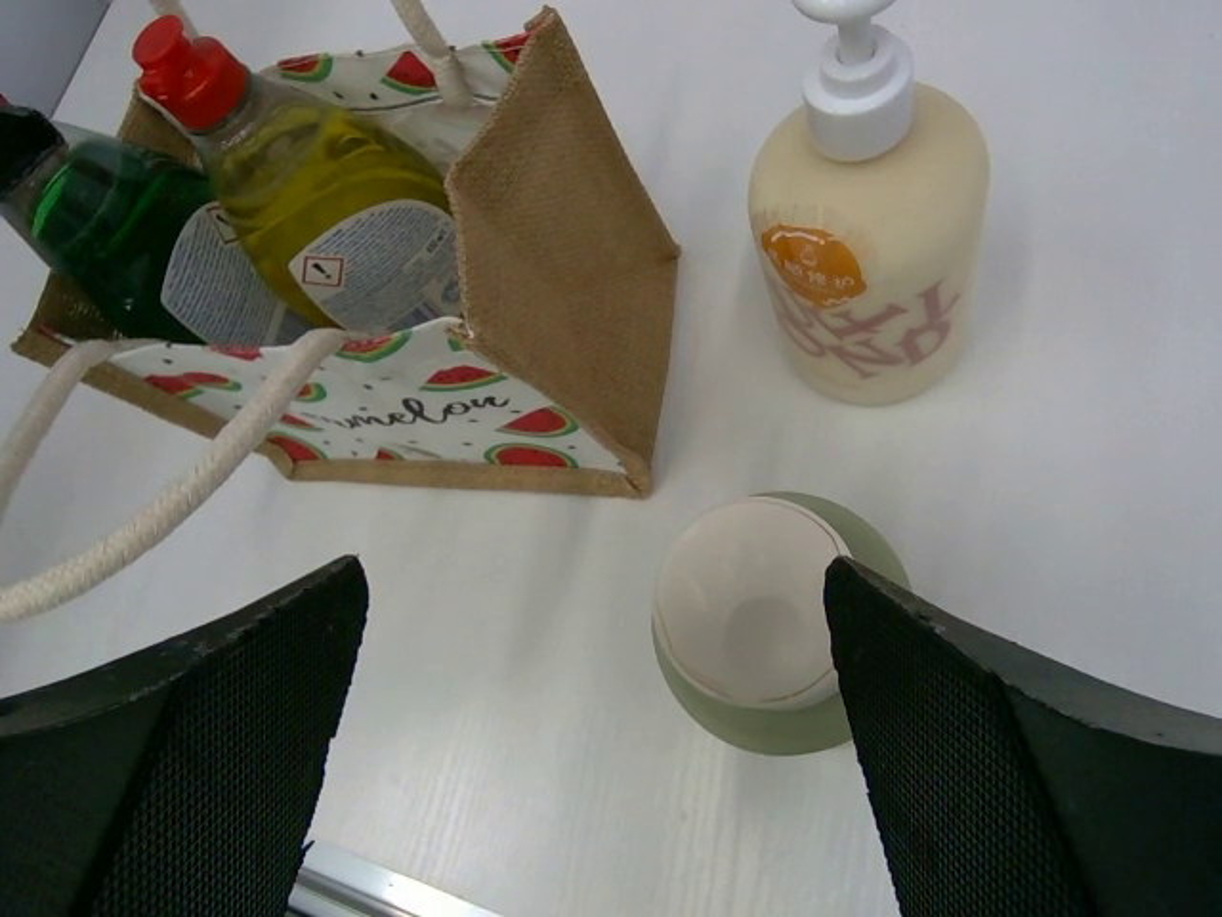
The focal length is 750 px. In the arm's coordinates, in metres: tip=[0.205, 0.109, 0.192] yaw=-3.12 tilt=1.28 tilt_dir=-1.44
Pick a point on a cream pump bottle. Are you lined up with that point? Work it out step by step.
Cream pump bottle: pixel (867, 195)
Going straight down, the gripper lands at: (637, 597)
Error right in the image ≈ 0.067 m
Error up in the image ≈ 0.121 m
Image right, in the arm's axes = (cos(yaw), sin(yaw)) = (cos(-3.12), sin(-3.12)) = (-1.000, -0.022)
Image up, in the arm's axes = (-sin(yaw), cos(yaw)) = (0.022, -1.000)
Move = error right × image right + error up × image up = 0.067 × (-1.000, -0.022) + 0.121 × (0.022, -1.000) = (-0.064, -0.122) m
Target = tip + move = (0.205, 0.109) + (-0.064, -0.122) = (0.141, -0.013) m
Length of the move = √((-0.064)² + (-0.122)²) = 0.138 m
Lined up (within 0.02 m)? 0.138 ≥ 0.02, so no
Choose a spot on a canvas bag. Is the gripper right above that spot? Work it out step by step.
Canvas bag: pixel (531, 392)
Going straight down, the gripper lands at: (637, 597)
Error right in the image ≈ -0.056 m
Error up in the image ≈ 0.091 m
Image right, in the arm's axes = (cos(yaw), sin(yaw)) = (cos(-3.12), sin(-3.12)) = (-1.000, -0.022)
Image up, in the arm's axes = (-sin(yaw), cos(yaw)) = (0.022, -1.000)
Move = error right × image right + error up × image up = -0.056 × (-1.000, -0.022) + 0.091 × (0.022, -1.000) = (0.058, -0.090) m
Target = tip + move = (0.205, 0.109) + (0.058, -0.090) = (0.263, 0.019) m
Length of the move = √(0.058² + (-0.090)²) = 0.107 m
Lined up (within 0.02 m)? 0.107 ≥ 0.02, so no
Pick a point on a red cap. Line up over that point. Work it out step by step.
Red cap: pixel (193, 77)
Going straight down, the gripper lands at: (637, 597)
Error right in the image ≈ -0.138 m
Error up in the image ≈ 0.175 m
Image right, in the arm's axes = (cos(yaw), sin(yaw)) = (cos(-3.12), sin(-3.12)) = (-1.000, -0.022)
Image up, in the arm's axes = (-sin(yaw), cos(yaw)) = (0.022, -1.000)
Move = error right × image right + error up × image up = -0.138 × (-1.000, -0.022) + 0.175 × (0.022, -1.000) = (0.142, -0.172) m
Target = tip + move = (0.205, 0.109) + (0.142, -0.172) = (0.347, -0.063) m
Length of the move = √(0.142² + (-0.172)²) = 0.223 m
Lined up to begin with (within 0.02 m)? 0.223 ≥ 0.02, so no
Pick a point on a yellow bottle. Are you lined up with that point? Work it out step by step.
Yellow bottle: pixel (337, 209)
Going straight down, the gripper lands at: (637, 597)
Error right in the image ≈ -0.131 m
Error up in the image ≈ 0.172 m
Image right, in the arm's axes = (cos(yaw), sin(yaw)) = (cos(-3.12), sin(-3.12)) = (-1.000, -0.022)
Image up, in the arm's axes = (-sin(yaw), cos(yaw)) = (0.022, -1.000)
Move = error right × image right + error up × image up = -0.131 × (-1.000, -0.022) + 0.172 × (0.022, -1.000) = (0.135, -0.169) m
Target = tip + move = (0.205, 0.109) + (0.135, -0.169) = (0.340, -0.060) m
Length of the move = √(0.135² + (-0.169)²) = 0.216 m
Lined up (within 0.02 m)? 0.216 ≥ 0.02, so no
